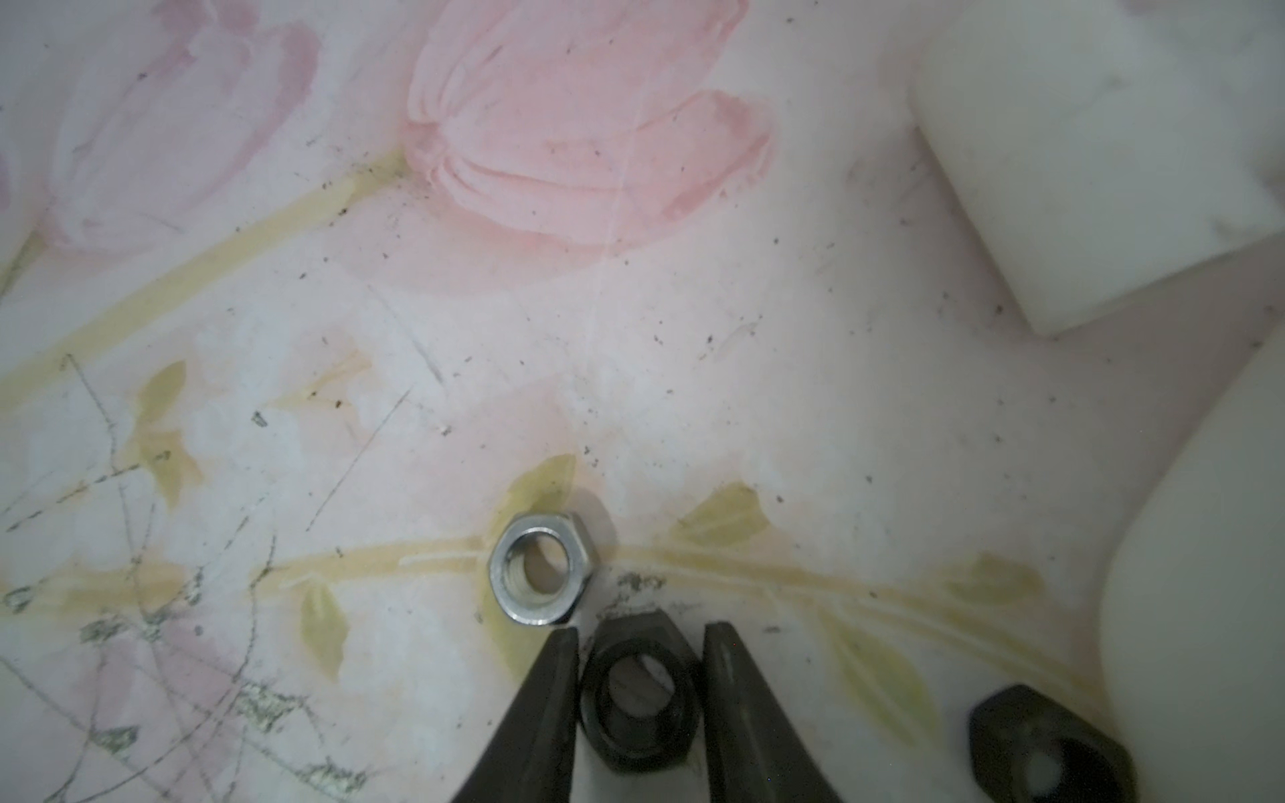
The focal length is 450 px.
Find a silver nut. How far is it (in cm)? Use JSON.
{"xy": [533, 606], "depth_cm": 9.8}
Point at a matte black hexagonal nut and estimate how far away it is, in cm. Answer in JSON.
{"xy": [1041, 757], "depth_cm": 8.5}
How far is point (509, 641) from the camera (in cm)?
10.2
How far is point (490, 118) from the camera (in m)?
0.133
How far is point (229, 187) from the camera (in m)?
0.138
